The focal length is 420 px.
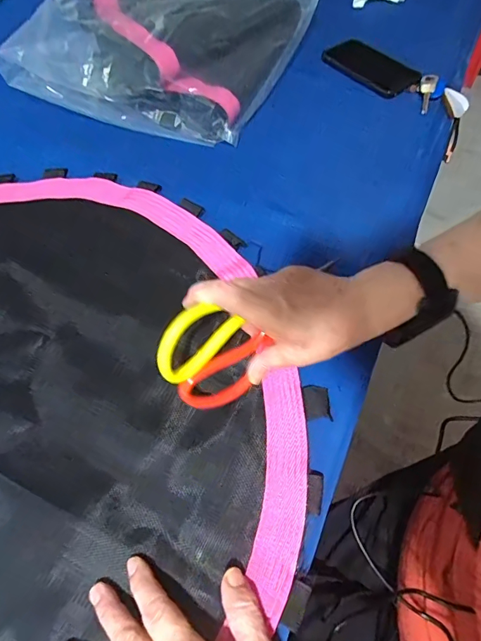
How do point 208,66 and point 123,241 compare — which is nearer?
point 123,241

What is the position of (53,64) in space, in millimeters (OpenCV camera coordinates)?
(-280, -386, 649)

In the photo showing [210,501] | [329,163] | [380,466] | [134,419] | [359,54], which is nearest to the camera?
[210,501]

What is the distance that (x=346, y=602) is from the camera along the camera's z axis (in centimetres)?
42.0

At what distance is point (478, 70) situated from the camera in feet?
5.574

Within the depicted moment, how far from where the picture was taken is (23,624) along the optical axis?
35.5 centimetres

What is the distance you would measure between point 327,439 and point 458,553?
0.456 feet

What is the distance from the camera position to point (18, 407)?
44.5 centimetres

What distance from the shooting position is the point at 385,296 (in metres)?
0.335

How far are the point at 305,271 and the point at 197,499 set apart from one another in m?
0.228

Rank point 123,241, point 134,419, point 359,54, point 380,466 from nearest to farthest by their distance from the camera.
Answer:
point 134,419 → point 123,241 → point 359,54 → point 380,466

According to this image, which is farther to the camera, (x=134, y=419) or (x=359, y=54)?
(x=359, y=54)

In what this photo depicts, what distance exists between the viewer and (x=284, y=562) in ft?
1.135

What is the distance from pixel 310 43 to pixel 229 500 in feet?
2.385

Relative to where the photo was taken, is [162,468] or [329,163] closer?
[162,468]

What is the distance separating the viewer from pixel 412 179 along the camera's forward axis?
561mm

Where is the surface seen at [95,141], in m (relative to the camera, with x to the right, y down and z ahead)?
(-0.224, -0.278, 0.668)

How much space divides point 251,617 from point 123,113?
66.2 centimetres

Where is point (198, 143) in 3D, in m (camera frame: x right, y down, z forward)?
(-0.063, -0.266, 0.636)

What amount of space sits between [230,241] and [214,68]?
299 millimetres

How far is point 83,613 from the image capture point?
0.350 metres

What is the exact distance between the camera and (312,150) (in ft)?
2.041
